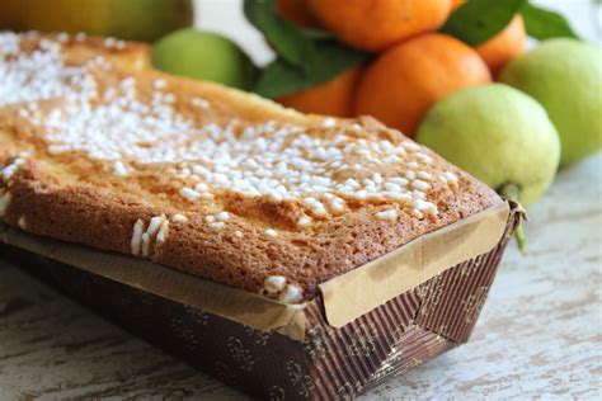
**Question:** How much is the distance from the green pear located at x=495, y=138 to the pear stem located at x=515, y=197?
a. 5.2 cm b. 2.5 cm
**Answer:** b

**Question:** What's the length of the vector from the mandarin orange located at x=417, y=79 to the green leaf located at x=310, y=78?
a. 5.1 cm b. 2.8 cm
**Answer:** a

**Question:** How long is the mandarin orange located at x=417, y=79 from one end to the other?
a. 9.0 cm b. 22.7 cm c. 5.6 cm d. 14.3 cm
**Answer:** c

